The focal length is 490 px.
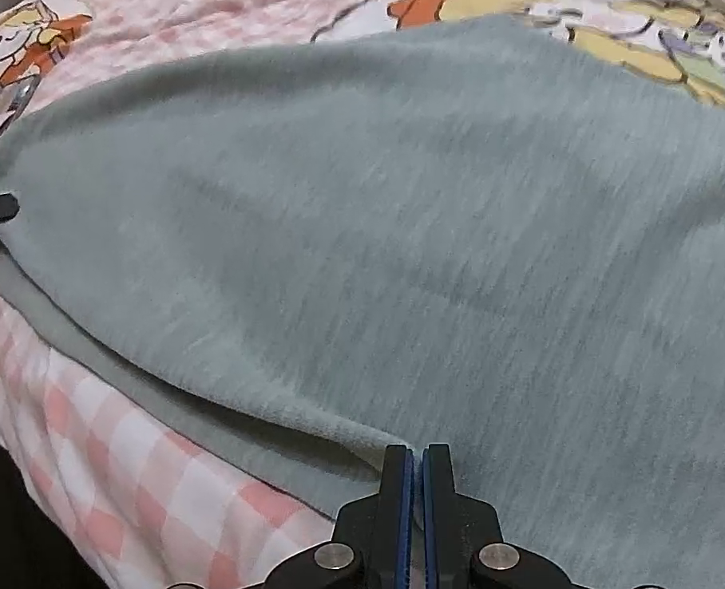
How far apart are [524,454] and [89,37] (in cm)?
64.3

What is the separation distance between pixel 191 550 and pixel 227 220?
11.4 centimetres

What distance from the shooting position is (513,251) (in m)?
0.129

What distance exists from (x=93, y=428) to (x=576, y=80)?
224 millimetres

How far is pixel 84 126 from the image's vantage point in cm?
27.6

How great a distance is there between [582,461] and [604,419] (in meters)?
0.011

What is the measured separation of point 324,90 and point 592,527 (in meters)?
0.188

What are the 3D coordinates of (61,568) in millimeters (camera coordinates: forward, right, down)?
(222, -189, 158)

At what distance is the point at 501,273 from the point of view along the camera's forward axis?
0.127m

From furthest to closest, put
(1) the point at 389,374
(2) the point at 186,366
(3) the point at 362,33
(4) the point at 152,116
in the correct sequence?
(3) the point at 362,33
(4) the point at 152,116
(2) the point at 186,366
(1) the point at 389,374

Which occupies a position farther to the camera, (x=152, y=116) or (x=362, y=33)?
(x=362, y=33)

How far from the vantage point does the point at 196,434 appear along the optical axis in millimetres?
144

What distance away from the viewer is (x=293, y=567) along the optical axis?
0.070 metres

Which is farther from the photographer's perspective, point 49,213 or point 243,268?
point 49,213

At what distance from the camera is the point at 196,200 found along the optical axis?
0.192 m

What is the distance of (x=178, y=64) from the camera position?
0.238 meters

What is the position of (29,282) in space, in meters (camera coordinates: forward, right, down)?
(0.236, -0.193, -0.011)

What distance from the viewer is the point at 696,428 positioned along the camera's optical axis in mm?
92

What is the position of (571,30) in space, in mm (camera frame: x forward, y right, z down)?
(212, 103, -140)

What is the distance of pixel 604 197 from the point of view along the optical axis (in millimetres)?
127

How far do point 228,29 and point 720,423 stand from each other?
0.474 m

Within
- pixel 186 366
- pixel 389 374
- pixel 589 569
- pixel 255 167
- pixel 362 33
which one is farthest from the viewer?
pixel 362 33

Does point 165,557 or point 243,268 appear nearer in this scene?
point 165,557
